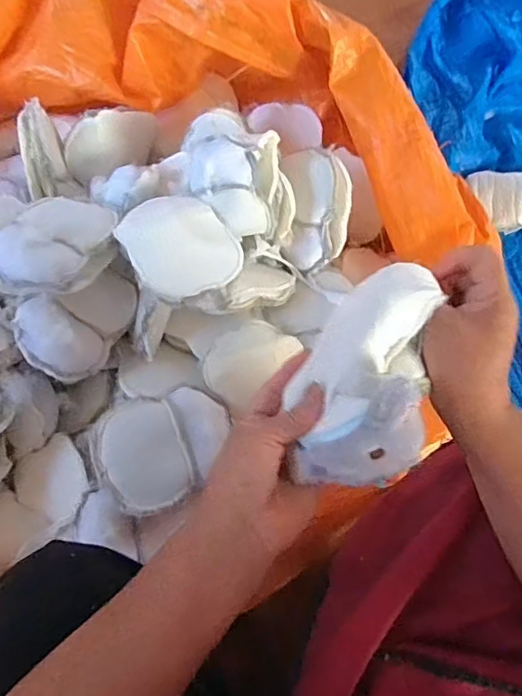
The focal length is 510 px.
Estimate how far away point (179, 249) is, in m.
0.660
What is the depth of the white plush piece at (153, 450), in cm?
64.2
